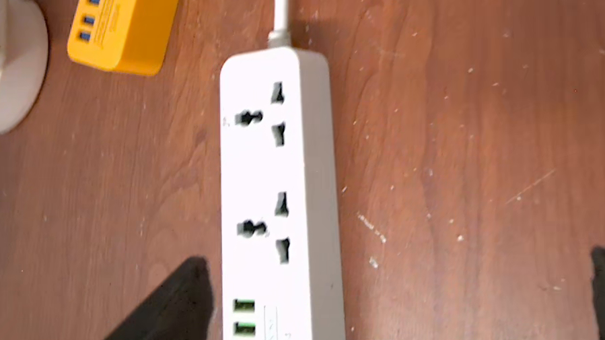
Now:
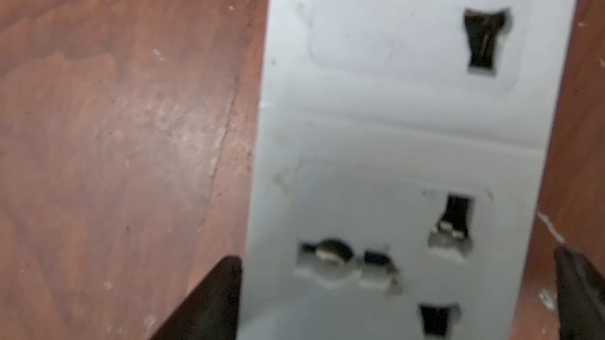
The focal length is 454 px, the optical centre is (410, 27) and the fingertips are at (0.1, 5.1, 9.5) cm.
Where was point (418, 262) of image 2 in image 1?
[273, 223]
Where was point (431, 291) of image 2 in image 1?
[279, 233]
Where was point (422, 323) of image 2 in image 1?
[278, 249]
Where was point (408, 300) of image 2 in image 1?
[272, 238]
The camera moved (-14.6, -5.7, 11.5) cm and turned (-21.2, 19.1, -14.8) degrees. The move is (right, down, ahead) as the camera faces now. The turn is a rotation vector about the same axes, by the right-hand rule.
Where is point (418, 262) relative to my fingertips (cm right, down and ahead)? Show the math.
Same point in image 1: (273, 223)
Lens distortion: small
Without the rotation = (273, 223) rotated by (21.2, -19.1, 14.8) degrees = (70, -3)
Disparity in x = 70 - 418 = -348 px
Pixels from centre = 70 - 410 = -340 px
Depth = (focal length × move right - pixels from centre × move ahead) / disparity = (454 × (-14.6) - (-340) × 11.5) / (-348) = (-6628.4 - (-3910)) / (-348) = -2718.4 / (-348) = 7.8 cm
Right of the camera ≈ 0.1 cm
Down from the camera ≈ 3.8 cm
Offset = (right, down, depth) - fingertips = (0.1, 3.8, 7.8) - (0.1, 5.1, 9.5) = (0.0, -1.3, -1.7) cm
If I closed now, would that point be between the fingertips? no
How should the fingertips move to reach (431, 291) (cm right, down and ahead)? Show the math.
Same point in image 1: (279, 233)
Lens distortion: small
Without the rotation = (279, 233) rotated by (21.2, -19.1, 14.8) degrees = (77, 8)
Disparity in x = 77 - 431 = -354 px
Pixels from centre = 77 - 410 = -333 px
Depth = (focal length × move right - pixels from centre × move ahead) / disparity = (454 × (-14.6) - (-333) × 11.5) / (-354) = (-6628.4 - (-3829.5)) / (-354) = -2798.9 / (-354) = 7.9 cm
Right of the camera ≈ 0.4 cm
Down from the camera ≈ 4.3 cm
Offset = (right, down, depth) - fingertips = (0.4, 4.3, 7.9) - (0.1, 5.1, 9.5) = (0.3, -0.8, -1.6) cm
If I closed now, would that point be between the fingertips? maybe
